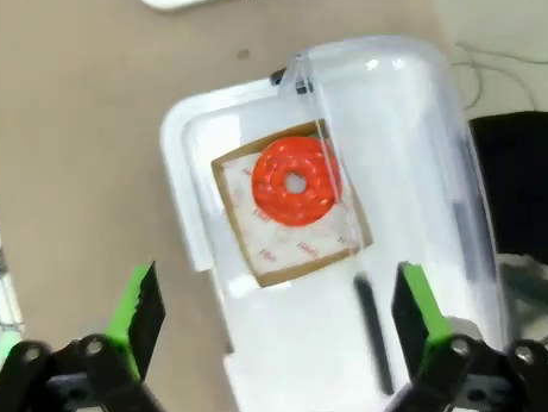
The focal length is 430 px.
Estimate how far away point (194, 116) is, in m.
0.446
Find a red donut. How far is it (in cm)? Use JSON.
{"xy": [295, 155], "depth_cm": 42.9}
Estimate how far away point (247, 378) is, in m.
0.435
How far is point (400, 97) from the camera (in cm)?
46.1
